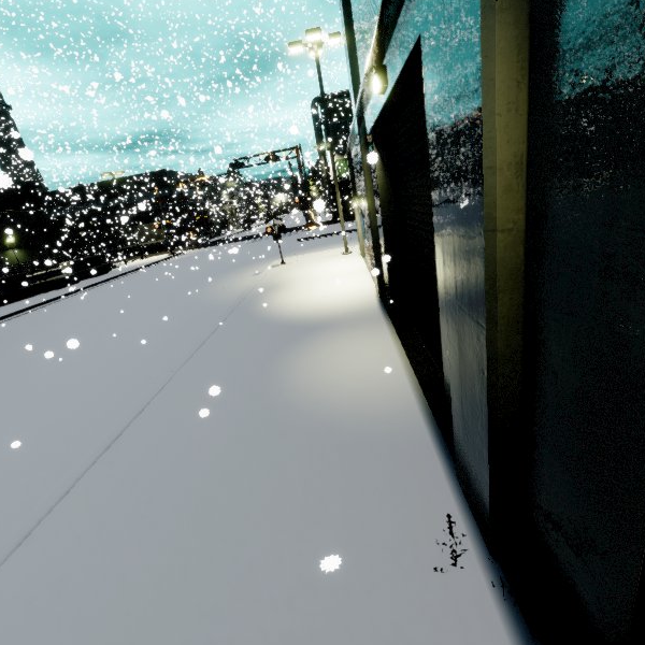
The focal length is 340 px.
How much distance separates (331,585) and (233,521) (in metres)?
1.31

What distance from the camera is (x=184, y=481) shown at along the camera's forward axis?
446 cm

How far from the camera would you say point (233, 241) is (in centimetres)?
4392

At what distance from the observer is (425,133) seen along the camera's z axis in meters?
4.82

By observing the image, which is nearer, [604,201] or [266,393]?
[604,201]

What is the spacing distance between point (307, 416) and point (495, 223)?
4.09 metres

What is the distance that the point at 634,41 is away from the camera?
1.10 m

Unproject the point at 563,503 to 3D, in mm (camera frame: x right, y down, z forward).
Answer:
(1410, 1055, 1971)

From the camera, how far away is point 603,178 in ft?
4.30

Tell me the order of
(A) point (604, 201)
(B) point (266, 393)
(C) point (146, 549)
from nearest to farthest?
(A) point (604, 201)
(C) point (146, 549)
(B) point (266, 393)

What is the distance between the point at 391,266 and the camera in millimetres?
8955

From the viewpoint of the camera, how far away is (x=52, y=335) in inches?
572

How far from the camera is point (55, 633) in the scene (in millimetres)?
2981

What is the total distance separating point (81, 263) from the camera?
104 feet

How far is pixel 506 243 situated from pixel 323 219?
186ft

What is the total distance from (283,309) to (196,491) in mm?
7354

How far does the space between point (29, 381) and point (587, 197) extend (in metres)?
12.8

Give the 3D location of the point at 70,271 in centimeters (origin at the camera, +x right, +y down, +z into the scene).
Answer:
(-739, -151, 1029)

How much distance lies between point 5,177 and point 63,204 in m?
63.5

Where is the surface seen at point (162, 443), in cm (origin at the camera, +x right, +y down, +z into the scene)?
(-244, 185, 534)

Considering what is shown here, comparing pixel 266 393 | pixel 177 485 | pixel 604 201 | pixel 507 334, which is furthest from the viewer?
pixel 266 393

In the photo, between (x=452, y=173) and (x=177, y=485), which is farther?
(x=177, y=485)

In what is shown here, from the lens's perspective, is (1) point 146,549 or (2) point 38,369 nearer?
(1) point 146,549
